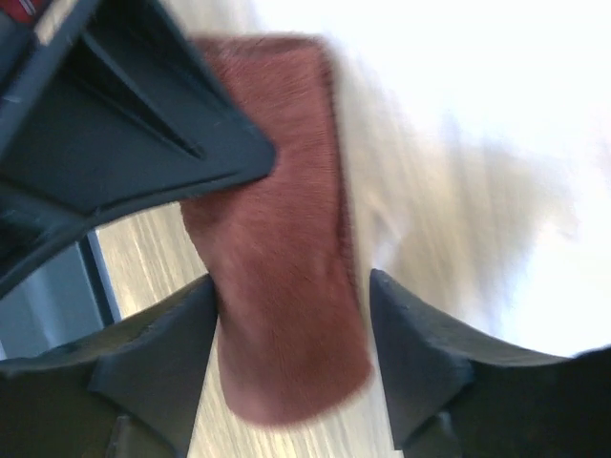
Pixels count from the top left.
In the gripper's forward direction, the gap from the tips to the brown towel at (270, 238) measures 0.5 cm.
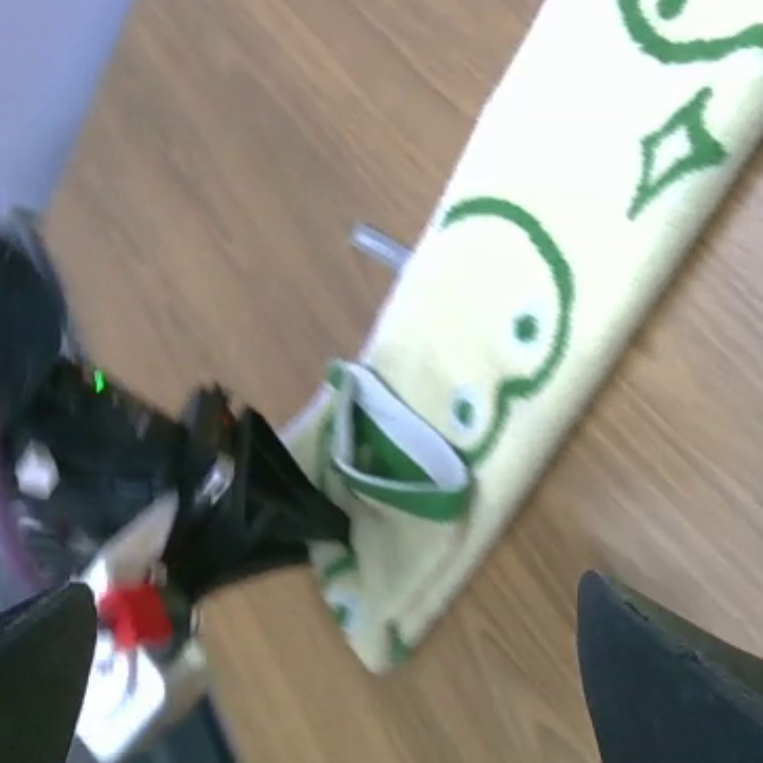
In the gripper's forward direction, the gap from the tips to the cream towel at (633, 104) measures 22.5 cm.
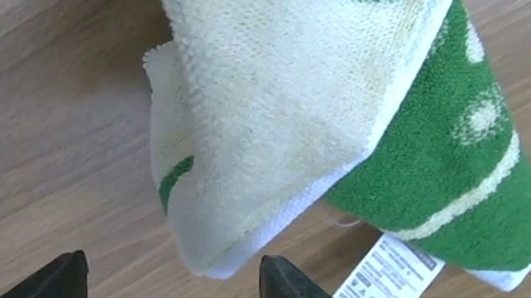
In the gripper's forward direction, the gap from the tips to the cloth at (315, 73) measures 2.3 cm.
